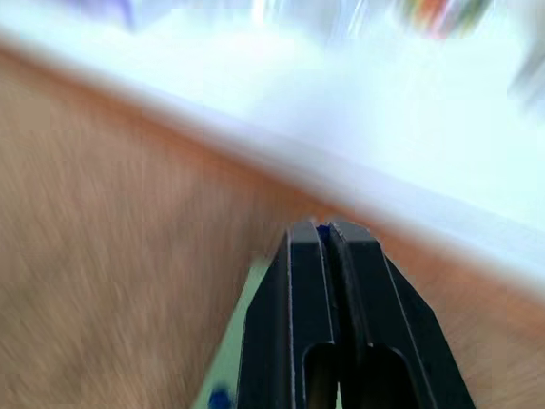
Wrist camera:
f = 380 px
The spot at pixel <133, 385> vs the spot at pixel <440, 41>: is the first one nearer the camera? Yes.
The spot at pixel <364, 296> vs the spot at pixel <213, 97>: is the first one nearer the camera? Yes.
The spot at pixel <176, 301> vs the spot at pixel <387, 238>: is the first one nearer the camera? Yes.
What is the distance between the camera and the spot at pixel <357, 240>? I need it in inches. 3.1 inches.
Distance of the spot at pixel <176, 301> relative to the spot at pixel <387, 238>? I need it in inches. 3.5 inches.
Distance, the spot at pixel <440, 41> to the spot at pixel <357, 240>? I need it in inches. 9.7 inches.
